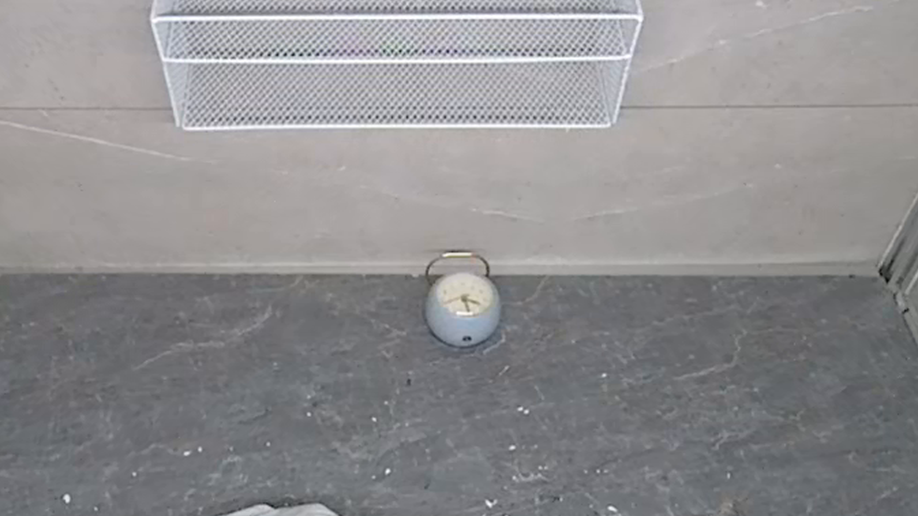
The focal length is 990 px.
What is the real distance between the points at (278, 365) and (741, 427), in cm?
51.7
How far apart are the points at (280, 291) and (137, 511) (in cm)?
33.4
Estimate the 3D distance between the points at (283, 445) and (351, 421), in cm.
8.0
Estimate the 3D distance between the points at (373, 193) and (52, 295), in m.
0.41
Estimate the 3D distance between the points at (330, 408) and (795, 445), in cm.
50.5
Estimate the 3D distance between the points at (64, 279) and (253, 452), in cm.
36.3
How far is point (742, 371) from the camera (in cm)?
114.3
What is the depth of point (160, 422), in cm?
108.7
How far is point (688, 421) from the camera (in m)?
1.09
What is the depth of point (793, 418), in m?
1.10
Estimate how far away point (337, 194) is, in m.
1.17
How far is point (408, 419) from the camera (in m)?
1.09
